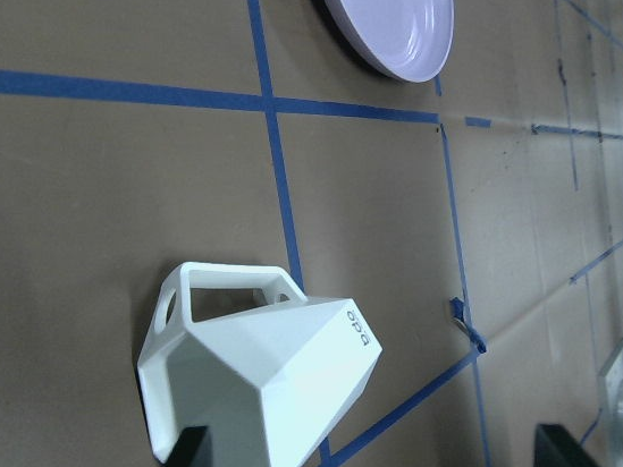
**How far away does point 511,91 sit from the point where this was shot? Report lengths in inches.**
Around 26 in.

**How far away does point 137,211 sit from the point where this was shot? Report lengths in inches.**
Around 10 in.

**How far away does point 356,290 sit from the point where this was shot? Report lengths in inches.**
Around 15 in.

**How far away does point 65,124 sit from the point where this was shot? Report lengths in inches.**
Around 9 in.

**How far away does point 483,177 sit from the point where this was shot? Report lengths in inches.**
Around 23 in.

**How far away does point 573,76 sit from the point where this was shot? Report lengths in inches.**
Around 37 in.

